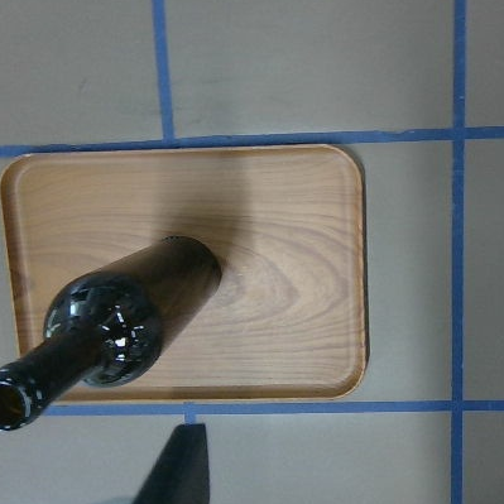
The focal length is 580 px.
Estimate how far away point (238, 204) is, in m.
0.496
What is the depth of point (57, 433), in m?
0.542
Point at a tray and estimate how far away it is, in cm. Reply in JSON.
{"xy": [276, 211], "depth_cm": 49.6}
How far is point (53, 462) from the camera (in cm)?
54.7
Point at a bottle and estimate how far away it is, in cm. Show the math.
Location: (110, 322)
Opposite edges: (73, 281), (119, 384)
Size in pixels = sqrt((119 - 73)^2 + (384 - 281)^2) = 113 px
Real size: about 6.9 cm
Depth = focal length * real size / size in pixels = 580 * 6.9 / 113 = 35.4 cm
